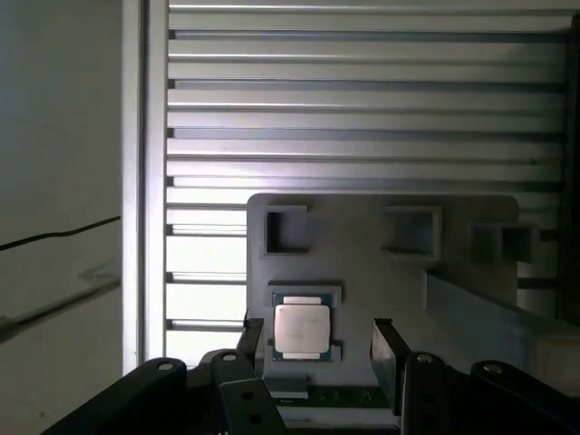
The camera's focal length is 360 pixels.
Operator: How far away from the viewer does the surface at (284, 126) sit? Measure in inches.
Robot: Roughly 11.4 in.
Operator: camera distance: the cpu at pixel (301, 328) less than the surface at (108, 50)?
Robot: Yes.
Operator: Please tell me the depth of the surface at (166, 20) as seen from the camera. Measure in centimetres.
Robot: Roughly 28.9 cm.
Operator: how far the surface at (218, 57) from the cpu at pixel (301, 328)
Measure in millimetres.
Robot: Roughly 226 mm.
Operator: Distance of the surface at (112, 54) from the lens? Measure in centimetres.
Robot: Roughly 111.4 cm.
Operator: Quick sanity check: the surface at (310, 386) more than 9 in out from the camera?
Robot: Yes.
